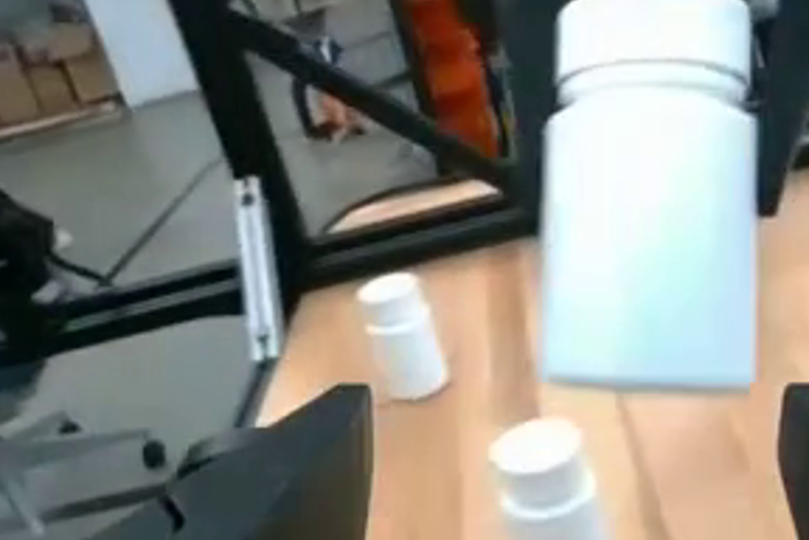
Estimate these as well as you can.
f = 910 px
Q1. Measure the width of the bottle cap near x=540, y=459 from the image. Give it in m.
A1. Approximately 0.034 meters.

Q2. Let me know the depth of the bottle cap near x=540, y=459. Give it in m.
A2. Somewhere near 0.349 meters.

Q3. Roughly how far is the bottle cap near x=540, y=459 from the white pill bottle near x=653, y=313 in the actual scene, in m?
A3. Close to 0.210 meters.

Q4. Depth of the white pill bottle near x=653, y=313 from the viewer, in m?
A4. 0.150 meters from the camera.

